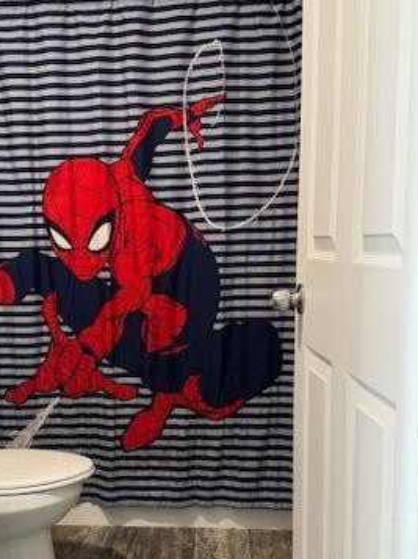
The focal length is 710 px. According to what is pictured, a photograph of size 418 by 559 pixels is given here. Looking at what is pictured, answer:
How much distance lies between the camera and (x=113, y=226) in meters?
2.50

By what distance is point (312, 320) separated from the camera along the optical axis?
145 cm

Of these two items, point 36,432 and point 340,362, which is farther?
point 36,432

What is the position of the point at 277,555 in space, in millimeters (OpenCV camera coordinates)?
(239, 951, 2389)

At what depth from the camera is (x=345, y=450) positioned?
1208 millimetres

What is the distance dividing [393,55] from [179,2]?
1.62 metres

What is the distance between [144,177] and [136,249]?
25cm

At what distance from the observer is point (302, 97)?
159cm

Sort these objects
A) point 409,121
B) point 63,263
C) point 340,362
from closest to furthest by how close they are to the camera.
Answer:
point 409,121
point 340,362
point 63,263

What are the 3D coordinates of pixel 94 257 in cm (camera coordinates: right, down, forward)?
(-41, -8, 251)

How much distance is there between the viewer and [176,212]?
2508 mm

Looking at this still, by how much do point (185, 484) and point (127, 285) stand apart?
2.52ft

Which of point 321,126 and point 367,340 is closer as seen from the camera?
point 367,340

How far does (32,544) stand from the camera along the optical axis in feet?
6.65

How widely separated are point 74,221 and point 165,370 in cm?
62

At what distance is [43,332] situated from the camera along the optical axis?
8.34 ft

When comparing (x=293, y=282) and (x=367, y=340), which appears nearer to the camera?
(x=367, y=340)

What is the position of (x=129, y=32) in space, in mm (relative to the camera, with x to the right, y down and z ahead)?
(-273, -824, 2459)

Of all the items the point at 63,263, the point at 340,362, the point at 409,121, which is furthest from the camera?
the point at 63,263

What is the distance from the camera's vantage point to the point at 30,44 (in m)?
2.47

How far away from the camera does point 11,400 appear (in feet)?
8.38

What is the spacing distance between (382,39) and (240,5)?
4.99ft

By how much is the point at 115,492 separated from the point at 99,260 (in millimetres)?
865
